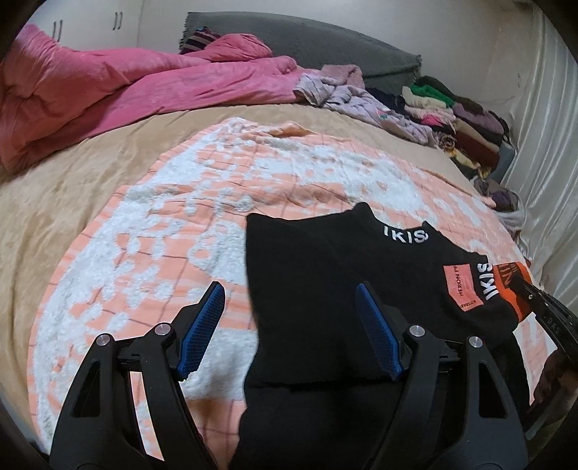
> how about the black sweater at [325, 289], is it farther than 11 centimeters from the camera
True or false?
true
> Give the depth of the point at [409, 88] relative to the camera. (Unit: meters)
~1.443 meters
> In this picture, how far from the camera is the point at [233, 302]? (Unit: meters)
~0.186 meters
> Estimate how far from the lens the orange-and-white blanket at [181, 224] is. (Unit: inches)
~9.0 inches
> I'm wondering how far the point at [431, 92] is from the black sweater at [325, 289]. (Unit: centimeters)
~184.6 centimeters
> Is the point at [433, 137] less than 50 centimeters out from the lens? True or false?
false
